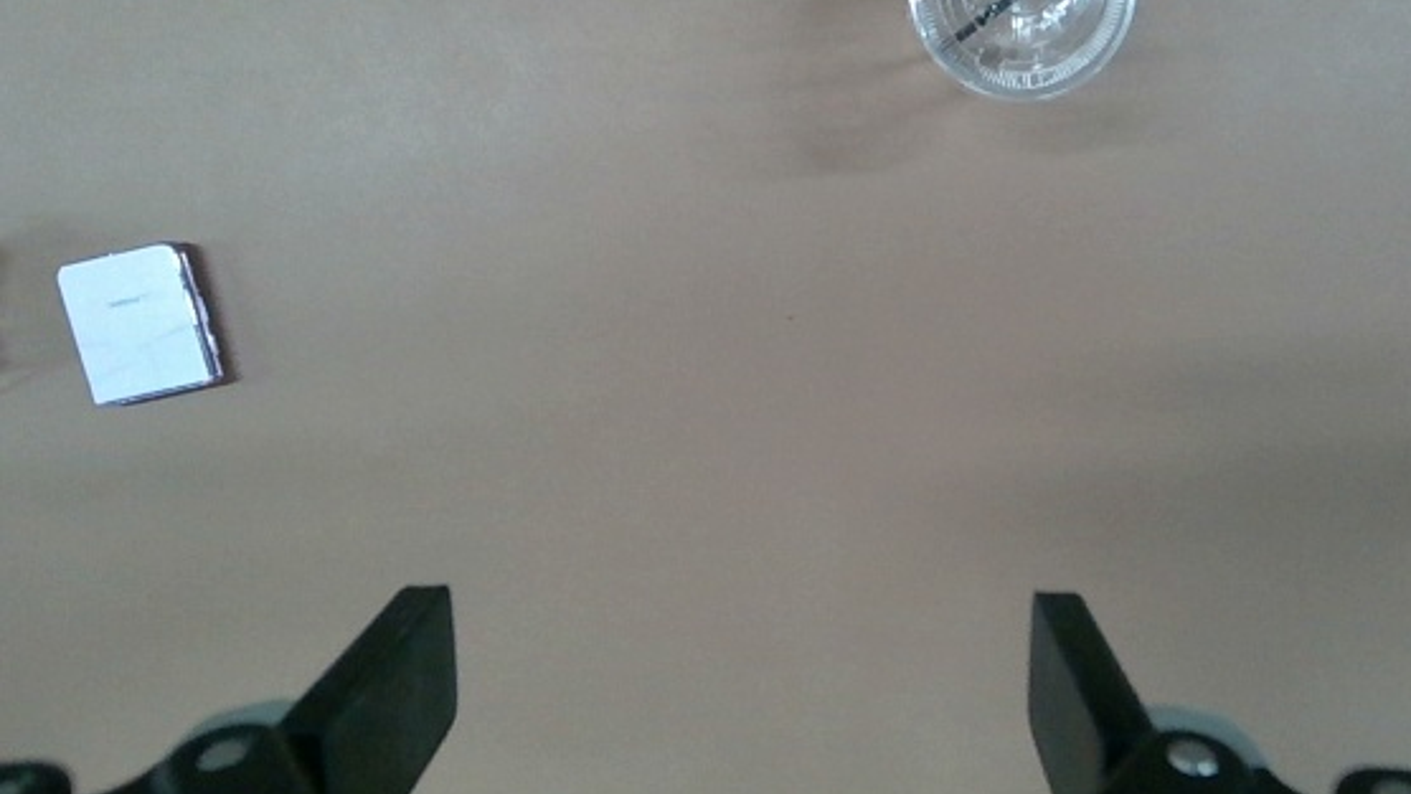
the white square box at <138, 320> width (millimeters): 78
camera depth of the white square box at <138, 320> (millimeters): 568
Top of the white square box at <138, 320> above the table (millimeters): 18
